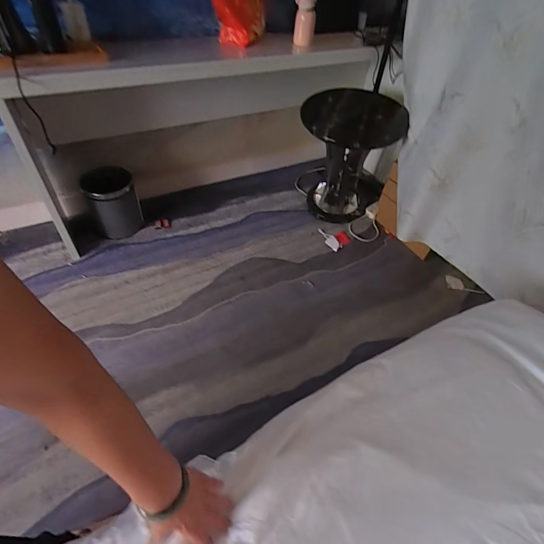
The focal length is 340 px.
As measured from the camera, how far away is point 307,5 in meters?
1.502

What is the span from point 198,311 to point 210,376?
0.294 metres

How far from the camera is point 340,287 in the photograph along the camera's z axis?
1.481 metres

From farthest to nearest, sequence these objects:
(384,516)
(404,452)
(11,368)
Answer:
(404,452) > (384,516) > (11,368)

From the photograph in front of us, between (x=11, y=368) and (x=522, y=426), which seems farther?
(x=522, y=426)

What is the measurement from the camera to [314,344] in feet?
4.260

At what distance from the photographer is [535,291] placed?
107.5 centimetres

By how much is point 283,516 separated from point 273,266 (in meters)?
1.109

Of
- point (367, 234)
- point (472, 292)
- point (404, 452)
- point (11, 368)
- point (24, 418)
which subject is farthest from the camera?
point (367, 234)

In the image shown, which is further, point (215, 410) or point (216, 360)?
point (216, 360)

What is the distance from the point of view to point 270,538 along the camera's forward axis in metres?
0.509

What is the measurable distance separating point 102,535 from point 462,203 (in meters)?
1.384

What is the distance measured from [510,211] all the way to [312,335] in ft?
2.617

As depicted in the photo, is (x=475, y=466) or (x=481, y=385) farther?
(x=481, y=385)

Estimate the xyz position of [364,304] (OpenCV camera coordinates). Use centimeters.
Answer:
(39.7, 14.1, 143.9)

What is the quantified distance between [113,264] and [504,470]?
152.5 centimetres

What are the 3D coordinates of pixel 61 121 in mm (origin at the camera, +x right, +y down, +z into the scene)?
(-952, -681, 1515)

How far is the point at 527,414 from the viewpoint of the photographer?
674 mm

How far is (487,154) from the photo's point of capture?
1136 millimetres

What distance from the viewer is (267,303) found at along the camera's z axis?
1.421 metres

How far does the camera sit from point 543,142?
101.8cm

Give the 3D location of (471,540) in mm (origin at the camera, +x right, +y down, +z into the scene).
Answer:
(314, 423, 529)

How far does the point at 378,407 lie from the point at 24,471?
1.016 meters
